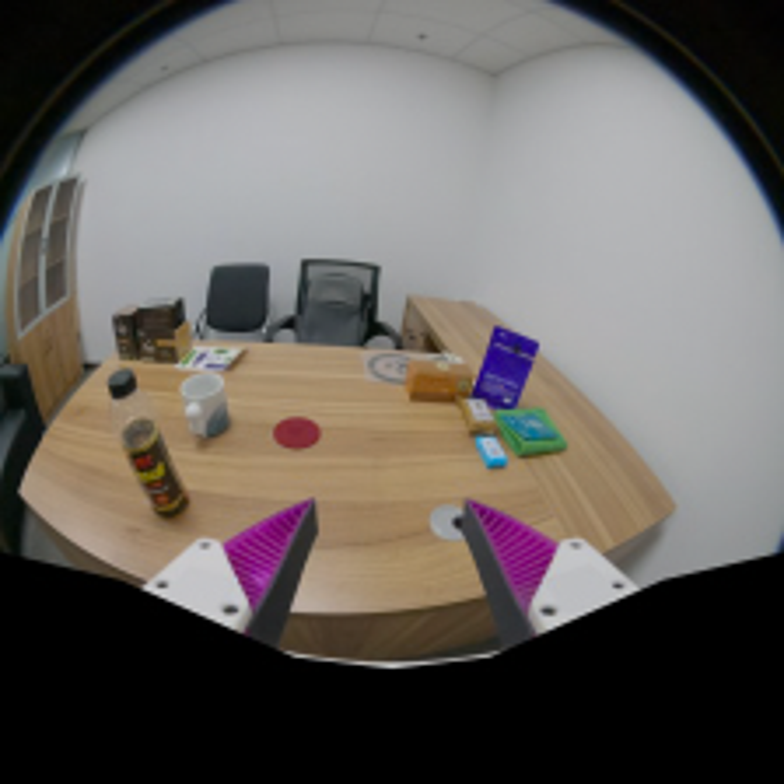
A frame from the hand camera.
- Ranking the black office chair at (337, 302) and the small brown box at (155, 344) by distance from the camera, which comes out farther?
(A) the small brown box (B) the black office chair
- B
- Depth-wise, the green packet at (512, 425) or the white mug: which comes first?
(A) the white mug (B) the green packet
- A
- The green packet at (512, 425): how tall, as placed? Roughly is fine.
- 4 cm.
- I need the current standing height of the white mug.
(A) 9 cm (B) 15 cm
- A
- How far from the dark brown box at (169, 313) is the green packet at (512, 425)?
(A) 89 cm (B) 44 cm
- A
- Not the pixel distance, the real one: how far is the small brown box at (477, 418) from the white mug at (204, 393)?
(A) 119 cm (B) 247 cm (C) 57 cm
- C
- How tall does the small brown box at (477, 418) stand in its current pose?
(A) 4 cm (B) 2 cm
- A
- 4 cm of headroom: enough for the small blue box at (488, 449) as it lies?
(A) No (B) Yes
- B
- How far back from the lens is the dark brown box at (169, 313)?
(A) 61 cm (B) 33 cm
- A
